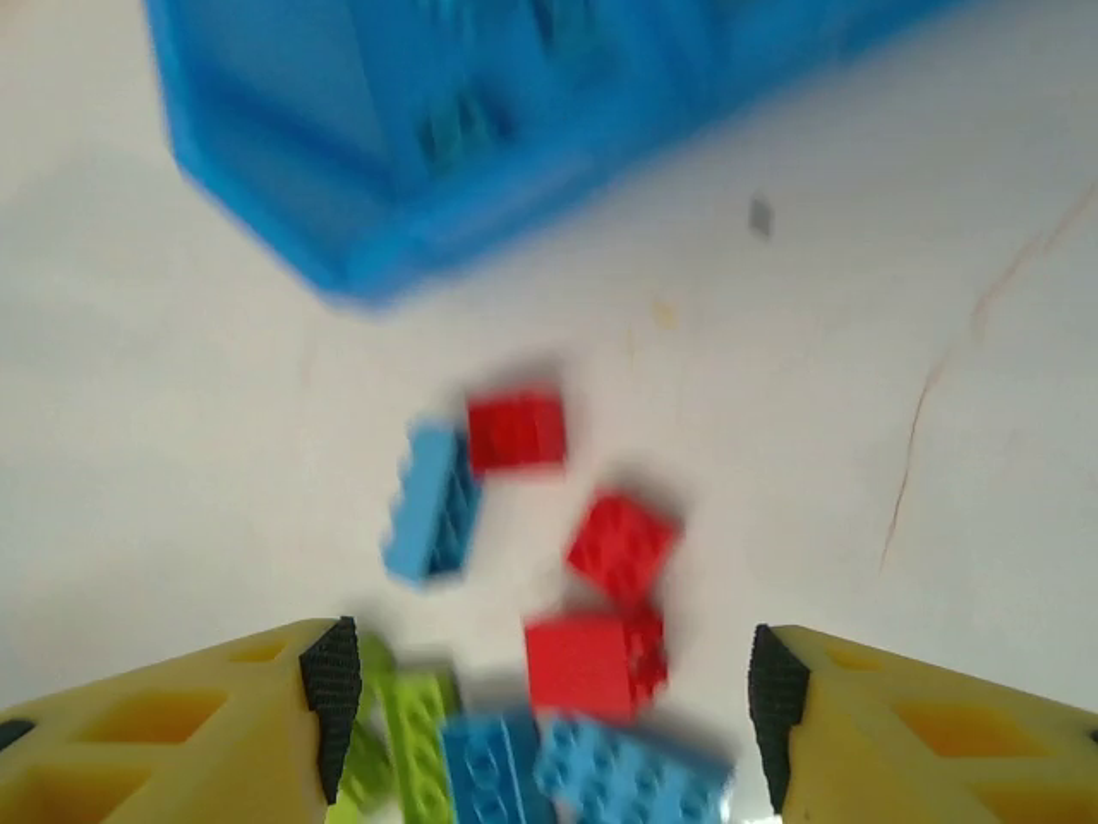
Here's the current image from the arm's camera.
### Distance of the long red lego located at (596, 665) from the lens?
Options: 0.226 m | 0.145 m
0.226 m

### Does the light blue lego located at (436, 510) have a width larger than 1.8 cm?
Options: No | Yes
Yes

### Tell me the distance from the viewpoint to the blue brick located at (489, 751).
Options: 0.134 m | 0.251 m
0.251 m

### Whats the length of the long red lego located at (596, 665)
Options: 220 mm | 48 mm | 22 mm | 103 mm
48 mm

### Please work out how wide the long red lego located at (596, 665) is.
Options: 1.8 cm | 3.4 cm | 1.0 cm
3.4 cm

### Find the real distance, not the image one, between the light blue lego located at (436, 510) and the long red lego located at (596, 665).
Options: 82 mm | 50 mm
82 mm

